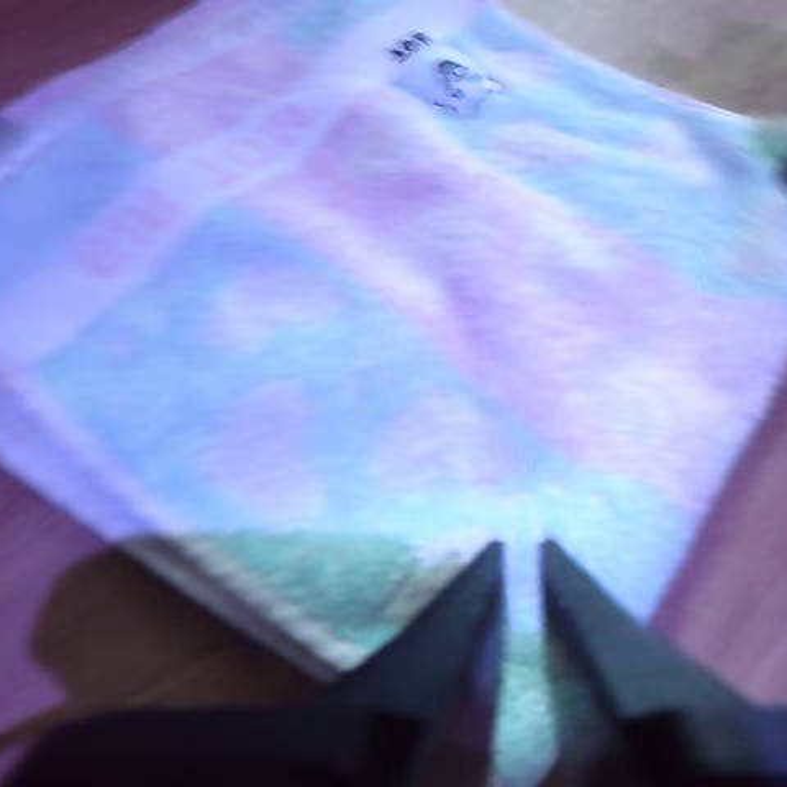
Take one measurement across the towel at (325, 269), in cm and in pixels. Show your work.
Real size ≈ 24.6 cm
Endpoints: (33, 100), (716, 495)
Size in the image = √((716 − 33)² + (495 − 100)²) = 789 px
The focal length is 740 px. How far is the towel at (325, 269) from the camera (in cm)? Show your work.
Distance = focal length × real size ÷ size in the image = 740 × 24.6 ÷ 789 = 23.1 cm
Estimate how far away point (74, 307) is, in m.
0.205
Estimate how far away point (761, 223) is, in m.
0.265
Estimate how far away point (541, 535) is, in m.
0.190
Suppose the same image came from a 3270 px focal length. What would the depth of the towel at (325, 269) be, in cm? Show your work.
Distance = focal length × real size ÷ size in the image = 3270 × 24.6 ÷ 789 = 102.0 cm
